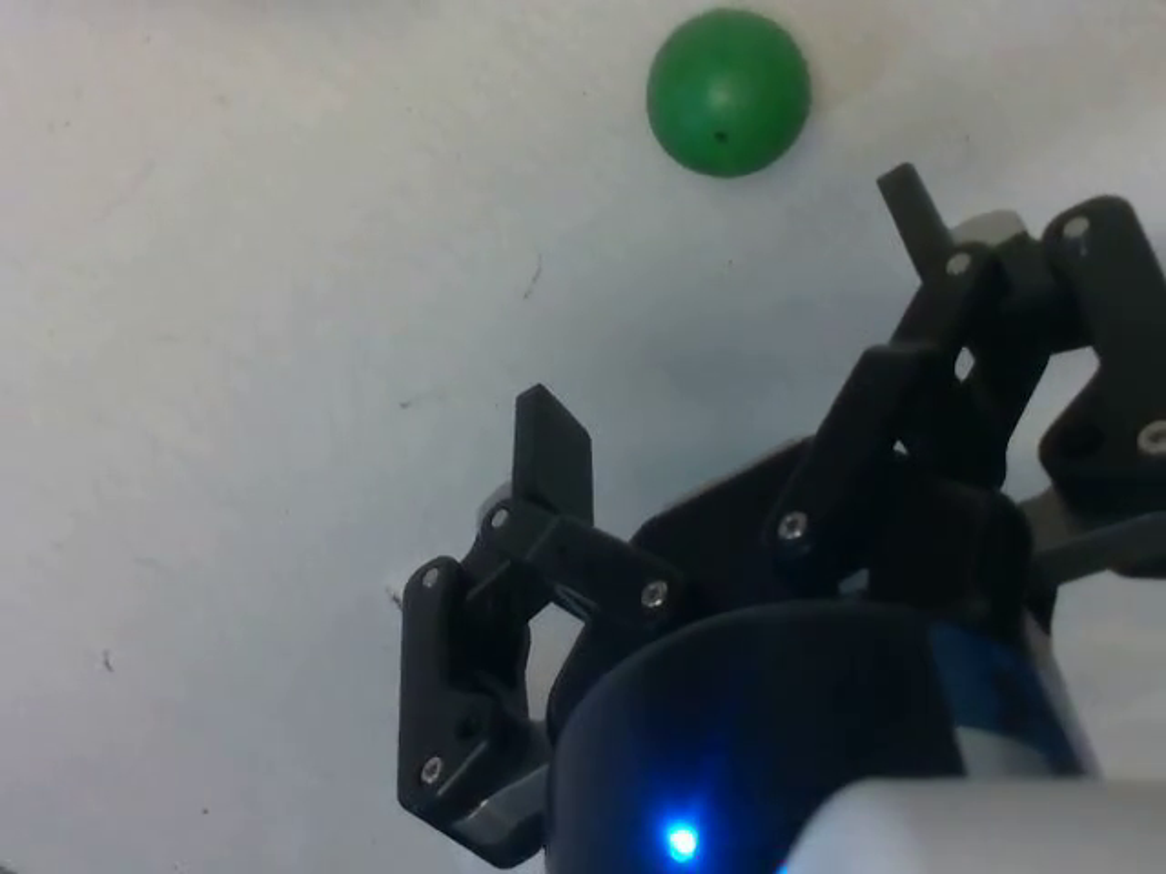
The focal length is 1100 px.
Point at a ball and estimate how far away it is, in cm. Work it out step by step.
Pixel: (727, 91)
Edge pixels: (647, 92), (811, 92)
Size in pixels = 811 - 647 = 164 px
Real size ≈ 4.4 cm
Distance from the camera = focal length · real size / size in pixels = 1100 · 4.4 / 164 = 29.5 cm
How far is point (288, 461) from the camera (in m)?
0.435
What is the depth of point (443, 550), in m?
0.463
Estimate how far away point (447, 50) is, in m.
0.324
